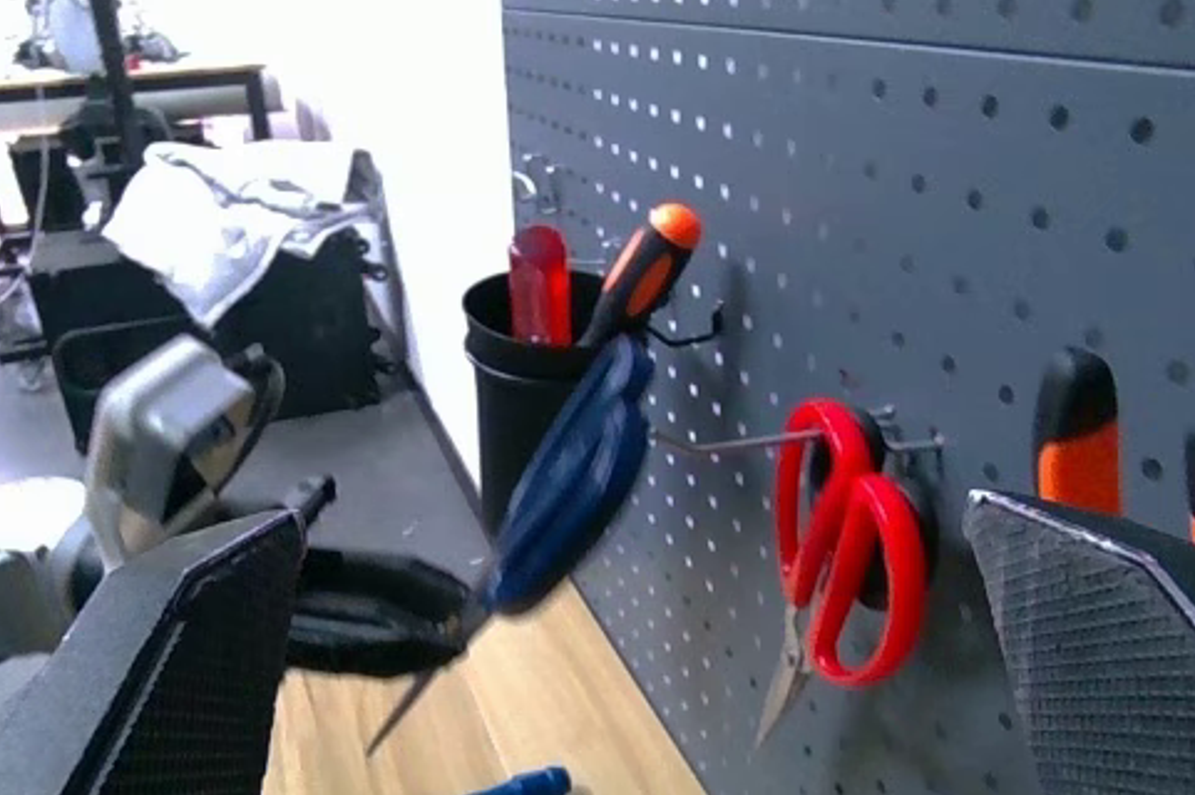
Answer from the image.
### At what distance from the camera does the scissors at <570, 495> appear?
35.9 cm

